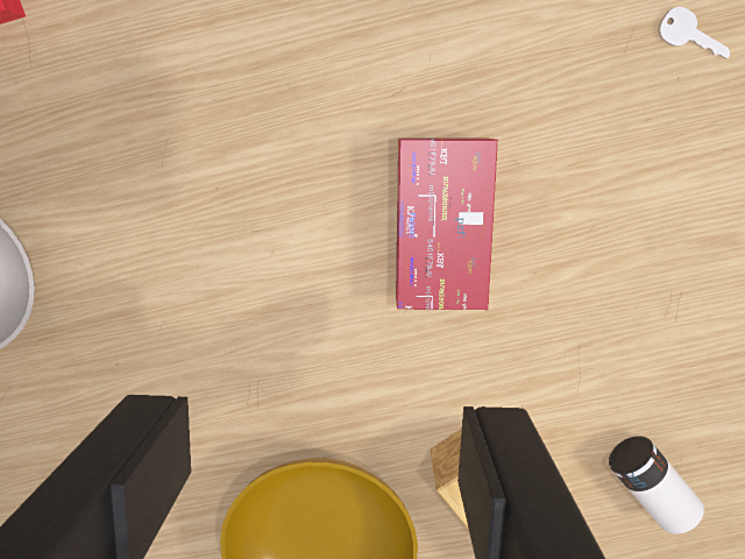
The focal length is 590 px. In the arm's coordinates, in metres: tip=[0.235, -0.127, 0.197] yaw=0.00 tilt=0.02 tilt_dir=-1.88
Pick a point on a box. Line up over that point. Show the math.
Box: pixel (445, 223)
Where the gripper would land: (361, 238)
Gap right in the picture ≈ 0.050 m
Gap up in the picture ≈ 0.017 m
Picture right, in the arm's axes = (cos(yaw), sin(yaw)) = (cos(0.00), sin(0.00)) = (1.000, 0.000)
Picture up, in the arm's axes = (-sin(yaw), cos(yaw)) = (0.000, 1.000)
Move = gap right × picture right + gap up × picture up = 0.050 × (1.000, 0.000) + 0.017 × (0.000, 1.000) = (0.050, 0.017) m
Goal = tip + move = (0.235, -0.127) + (0.050, 0.017) = (0.285, -0.110) m
Length of the move = √(0.050² + 0.017²) = 0.053 m
Already lined up (within 0.02 m)? 0.053 ≥ 0.02, so no
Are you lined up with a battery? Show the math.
Battery: pixel (655, 485)
Where the gripper would land: (361, 238)
Gap right in the picture ≈ 0.198 m
Gap up in the picture ≈ -0.151 m
Picture right, in the arm's axes = (cos(yaw), sin(yaw)) = (cos(0.00), sin(0.00)) = (1.000, 0.000)
Picture up, in the arm's axes = (-sin(yaw), cos(yaw)) = (0.000, 1.000)
Move = gap right × picture right + gap up × picture up = 0.198 × (1.000, 0.000) + (-0.151) × (0.000, 1.000) = (0.198, -0.151) m
Goal = tip + move = (0.235, -0.127) + (0.198, -0.151) = (0.433, -0.278) m
Length of the move = √(0.198² + (-0.151)²) = 0.249 m
Lined up (within 0.02 m)? 0.249 ≥ 0.02, so no
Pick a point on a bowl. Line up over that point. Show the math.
Bowl: pixel (318, 515)
Where the gripper would land: (361, 238)
Gap right in the picture ≈ -0.026 m
Gap up in the picture ≈ -0.205 m
Picture right, in the arm's axes = (cos(yaw), sin(yaw)) = (cos(0.00), sin(0.00)) = (1.000, 0.000)
Picture up, in the arm's axes = (-sin(yaw), cos(yaw)) = (0.000, 1.000)
Move = gap right × picture right + gap up × picture up = -0.026 × (1.000, 0.000) + (-0.205) × (0.000, 1.000) = (-0.026, -0.205) m
Goal = tip + move = (0.235, -0.127) + (-0.026, -0.205) = (0.209, -0.332) m
Length of the move = √((-0.026)² + (-0.205)²) = 0.207 m
Already lined up (within 0.02 m)? 0.207 ≥ 0.02, so no
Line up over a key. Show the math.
Key: pixel (687, 32)
Where the gripper would land: (361, 238)
Gap right in the picture ≈ 0.187 m
Gap up in the picture ≈ 0.129 m
Picture right, in the arm's axes = (cos(yaw), sin(yaw)) = (cos(0.00), sin(0.00)) = (1.000, 0.000)
Picture up, in the arm's axes = (-sin(yaw), cos(yaw)) = (0.000, 1.000)
Move = gap right × picture right + gap up × picture up = 0.187 × (1.000, 0.000) + 0.129 × (0.000, 1.000) = (0.187, 0.129) m
Goal = tip + move = (0.235, -0.127) + (0.187, 0.129) = (0.422, 0.002) m
Length of the move = √(0.187² + 0.129²) = 0.227 m
Already lined up (within 0.02 m)? 0.227 ≥ 0.02, so no
